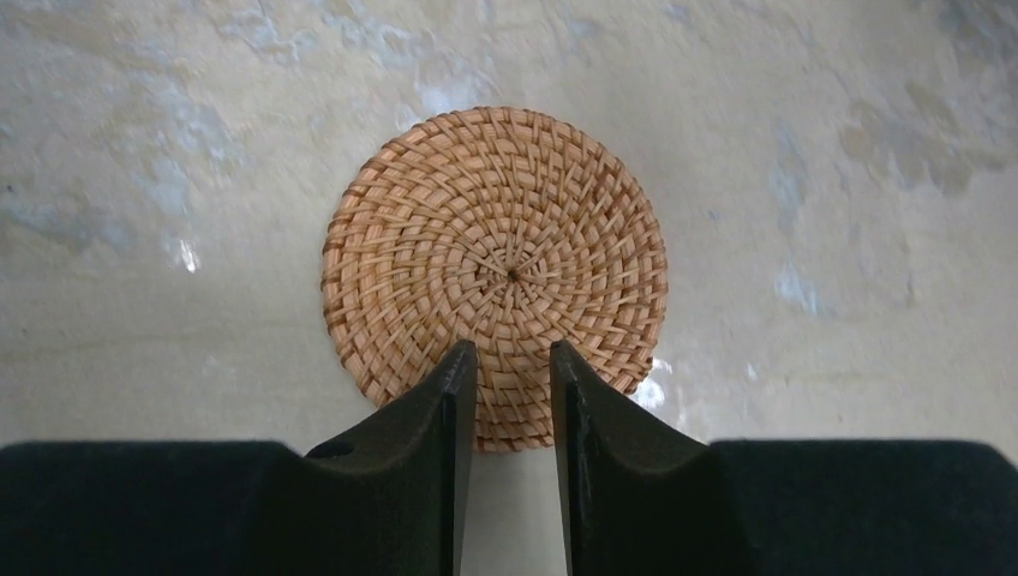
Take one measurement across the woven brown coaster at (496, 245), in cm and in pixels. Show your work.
Real span ≈ 10.4 cm
Opposite edges: (340, 205), (653, 345)
Apparent span = √((653 - 340)² + (345 - 205)²) = 343 px
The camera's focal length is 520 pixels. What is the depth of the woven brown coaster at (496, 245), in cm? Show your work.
Distance = focal length × real span / apparent span = 520 × 10.4 / 343 = 15.8 cm
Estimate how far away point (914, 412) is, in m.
0.185
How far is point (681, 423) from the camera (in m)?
0.169
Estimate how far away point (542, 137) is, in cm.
16.4
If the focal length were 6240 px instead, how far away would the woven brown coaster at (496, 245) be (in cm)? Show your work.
Distance = focal length × real span / apparent span = 6240 × 10.4 / 343 = 189.2 cm
